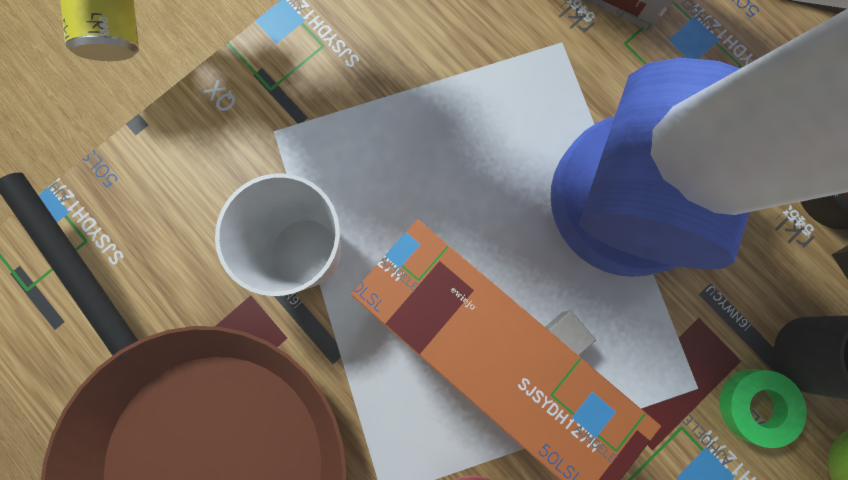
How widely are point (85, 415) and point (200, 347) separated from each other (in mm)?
103

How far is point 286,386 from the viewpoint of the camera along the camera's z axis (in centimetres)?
49.1

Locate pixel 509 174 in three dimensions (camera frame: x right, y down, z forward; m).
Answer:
(0.080, -0.061, 0.525)

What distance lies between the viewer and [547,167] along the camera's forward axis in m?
0.526

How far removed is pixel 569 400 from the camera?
1.102 feet

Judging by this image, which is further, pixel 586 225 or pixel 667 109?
pixel 586 225

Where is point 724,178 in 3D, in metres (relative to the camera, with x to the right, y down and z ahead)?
(0.173, -0.035, 0.322)

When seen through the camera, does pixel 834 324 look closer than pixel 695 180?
No

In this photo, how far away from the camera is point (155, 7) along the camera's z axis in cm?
120.8

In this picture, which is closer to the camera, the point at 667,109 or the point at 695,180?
the point at 695,180

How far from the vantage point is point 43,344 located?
0.500 metres

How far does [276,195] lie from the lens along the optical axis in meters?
0.450

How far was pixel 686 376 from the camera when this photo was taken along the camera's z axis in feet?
1.627

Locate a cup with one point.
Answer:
[278, 235]

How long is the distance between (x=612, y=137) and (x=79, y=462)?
500 mm

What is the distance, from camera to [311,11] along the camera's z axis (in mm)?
551

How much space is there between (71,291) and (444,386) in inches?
12.52

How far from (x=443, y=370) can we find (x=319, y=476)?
213 mm
